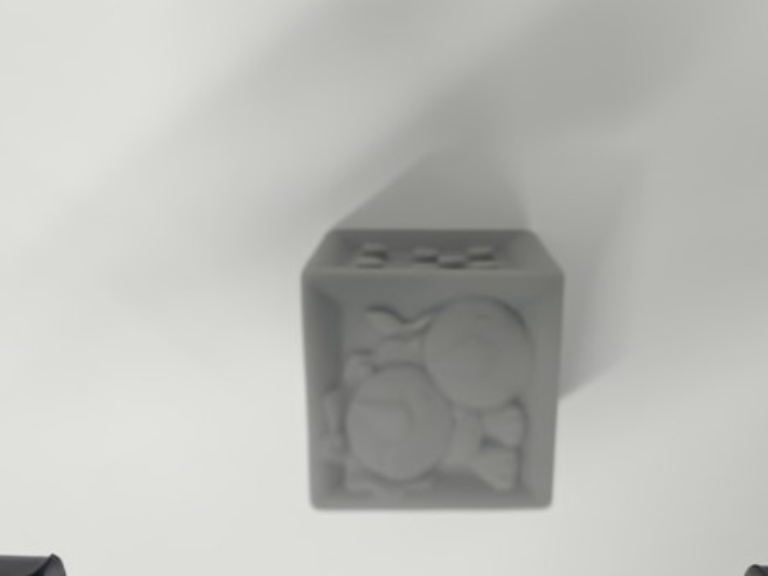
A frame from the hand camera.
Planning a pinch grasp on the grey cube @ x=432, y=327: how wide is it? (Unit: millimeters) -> approximately 53 mm
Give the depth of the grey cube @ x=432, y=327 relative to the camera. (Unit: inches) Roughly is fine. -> approximately 7 in
